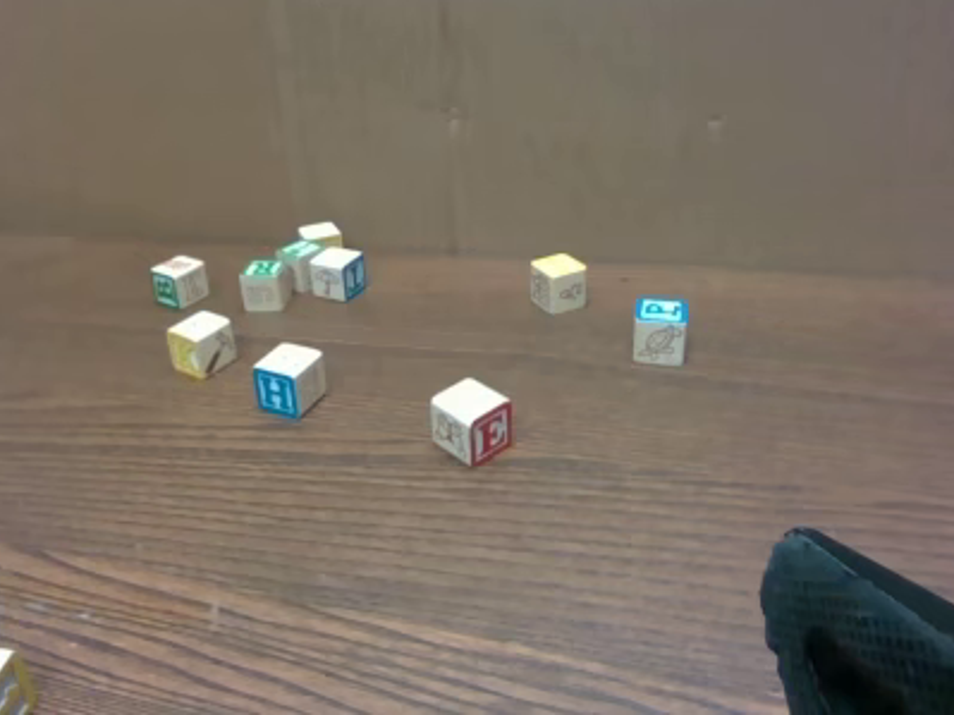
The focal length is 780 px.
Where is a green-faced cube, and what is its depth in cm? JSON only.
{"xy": [180, 285], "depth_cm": 59.1}
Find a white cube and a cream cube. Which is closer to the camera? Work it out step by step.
White cube: at (474, 407), depth ≈ 39.9 cm
Cream cube: at (202, 343), depth ≈ 49.5 cm
Depths: 39.9 < 49.5
Closer to the camera: white cube
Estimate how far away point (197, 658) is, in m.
0.31
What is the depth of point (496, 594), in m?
0.33
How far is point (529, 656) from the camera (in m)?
0.30
